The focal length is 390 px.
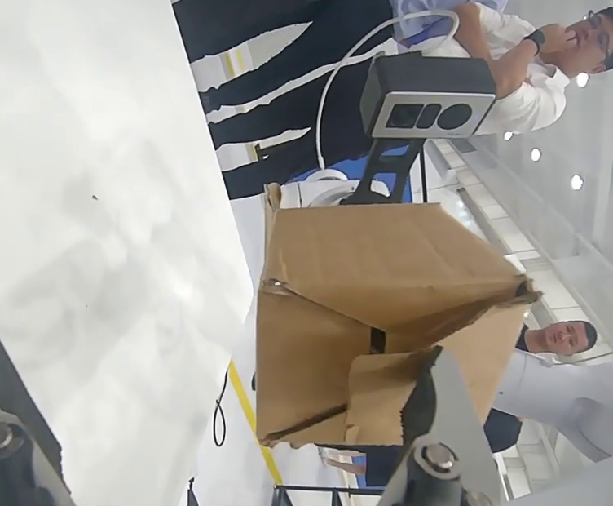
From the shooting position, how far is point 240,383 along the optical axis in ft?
6.811

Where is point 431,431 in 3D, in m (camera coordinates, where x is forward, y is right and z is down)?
(0.092, 0.030, 0.041)

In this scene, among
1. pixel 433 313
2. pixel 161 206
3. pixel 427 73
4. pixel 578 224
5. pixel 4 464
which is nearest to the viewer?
pixel 4 464

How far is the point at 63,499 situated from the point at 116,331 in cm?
31.9

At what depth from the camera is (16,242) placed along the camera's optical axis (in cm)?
25.2

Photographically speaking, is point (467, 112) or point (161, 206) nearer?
point (467, 112)

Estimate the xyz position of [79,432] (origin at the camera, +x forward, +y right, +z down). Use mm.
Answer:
(271, -183, 143)

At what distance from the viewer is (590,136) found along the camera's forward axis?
16.706 feet

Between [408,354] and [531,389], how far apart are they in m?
0.522

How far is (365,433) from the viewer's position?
153 millimetres

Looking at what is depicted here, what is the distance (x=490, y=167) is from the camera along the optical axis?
6368 mm

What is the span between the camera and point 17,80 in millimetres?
284

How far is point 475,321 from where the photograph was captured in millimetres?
137

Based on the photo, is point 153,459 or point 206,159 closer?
point 153,459

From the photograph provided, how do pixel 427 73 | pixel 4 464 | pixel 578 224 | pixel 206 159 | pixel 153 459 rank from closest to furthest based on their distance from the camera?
pixel 4 464, pixel 427 73, pixel 153 459, pixel 206 159, pixel 578 224

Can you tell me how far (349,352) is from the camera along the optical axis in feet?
0.460

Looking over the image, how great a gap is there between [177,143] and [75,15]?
0.200 m

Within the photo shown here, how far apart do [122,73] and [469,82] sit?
366 millimetres

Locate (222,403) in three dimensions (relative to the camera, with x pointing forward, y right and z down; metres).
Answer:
(1.816, -0.403, 0.736)

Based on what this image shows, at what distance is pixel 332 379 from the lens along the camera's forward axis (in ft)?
0.481

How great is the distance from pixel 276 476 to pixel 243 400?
699 mm

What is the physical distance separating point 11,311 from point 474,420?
0.280 m

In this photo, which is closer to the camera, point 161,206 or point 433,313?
point 433,313
